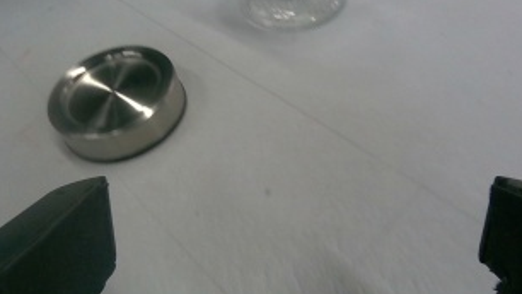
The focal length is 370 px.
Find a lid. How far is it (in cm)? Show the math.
Position in the image: (116, 101)
Edge pixels: (60, 132), (176, 74)
Size in pixels = sqrt((176 - 60)^2 + (132 - 74)^2) = 130 px
Real size ≈ 6.6 cm
Distance = focal length * real size / size in pixels = 370 * 6.6 / 130 = 18.8 cm
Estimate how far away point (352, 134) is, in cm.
18.5
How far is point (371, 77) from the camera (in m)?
0.206
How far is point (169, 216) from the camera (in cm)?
17.2
